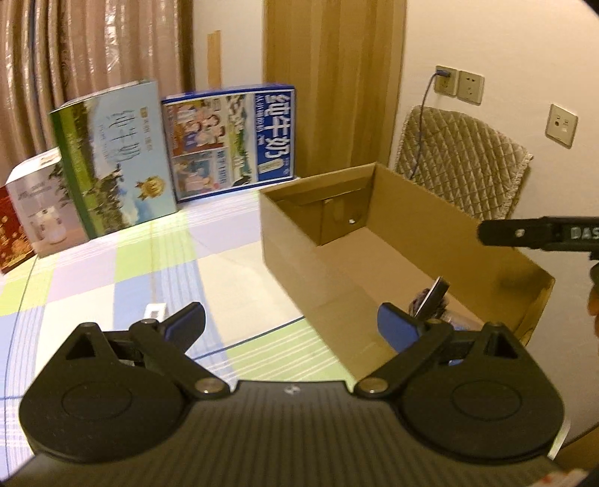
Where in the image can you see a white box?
[40, 202]

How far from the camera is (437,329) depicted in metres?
0.09

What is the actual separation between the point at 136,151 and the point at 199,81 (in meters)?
0.87

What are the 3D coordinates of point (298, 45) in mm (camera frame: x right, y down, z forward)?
(16, -482, 579)

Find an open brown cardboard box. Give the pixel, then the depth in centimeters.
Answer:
(299, 239), 28.9 centimeters

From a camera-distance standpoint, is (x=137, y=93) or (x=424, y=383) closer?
(x=424, y=383)

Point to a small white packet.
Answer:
[155,311]

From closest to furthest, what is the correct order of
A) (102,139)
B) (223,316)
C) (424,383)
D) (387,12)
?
(424,383) → (223,316) → (102,139) → (387,12)

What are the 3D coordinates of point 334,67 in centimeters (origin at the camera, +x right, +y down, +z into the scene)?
(11.7, -47.1, 66.4)

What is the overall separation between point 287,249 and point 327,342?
0.12m

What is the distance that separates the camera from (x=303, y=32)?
0.56 m

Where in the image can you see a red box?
(11, 232)

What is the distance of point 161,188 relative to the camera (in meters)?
0.50

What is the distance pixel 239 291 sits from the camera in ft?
1.28

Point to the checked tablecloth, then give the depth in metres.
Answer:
[124,262], 0.423 metres

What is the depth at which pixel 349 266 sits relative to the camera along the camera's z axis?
0.43 meters

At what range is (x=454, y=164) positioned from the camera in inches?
27.17

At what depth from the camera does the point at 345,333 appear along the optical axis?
0.27 meters

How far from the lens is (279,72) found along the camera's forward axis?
601 millimetres

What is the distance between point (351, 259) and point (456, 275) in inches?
6.77

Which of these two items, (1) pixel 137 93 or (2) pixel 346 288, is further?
(1) pixel 137 93
